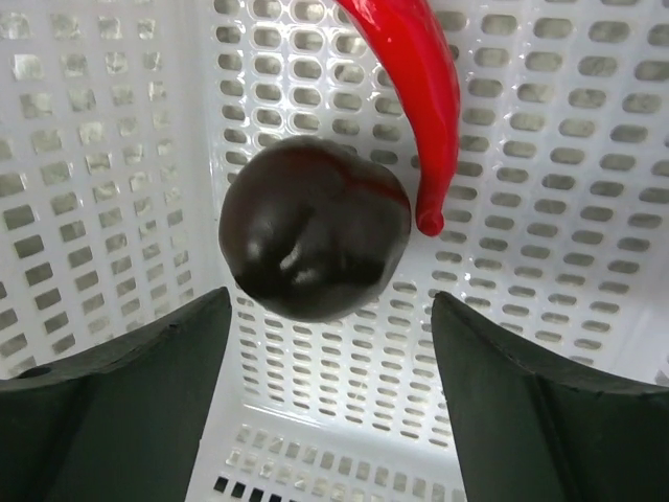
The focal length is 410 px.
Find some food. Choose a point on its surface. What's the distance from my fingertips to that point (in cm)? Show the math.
Where the fingertips would meet: at (327, 300), depth ≈ 14.9 cm
Food: at (315, 229), depth ≈ 12.1 cm
Ahead = object depth − fingertip depth = 12.1 − 14.9 = -2.8 cm
Right of the fingertips ≈ -0.3 cm
Down from the fingertips ≈ -2.4 cm
Distance = √(ahead² + right² + down²) = √((-2.8)² + (-0.3)² + (-2.4)²) = 3.7 cm
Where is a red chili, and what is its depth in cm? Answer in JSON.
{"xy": [402, 31], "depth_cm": 11.2}
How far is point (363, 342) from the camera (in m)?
0.204
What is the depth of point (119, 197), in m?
0.151
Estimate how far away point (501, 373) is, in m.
0.083
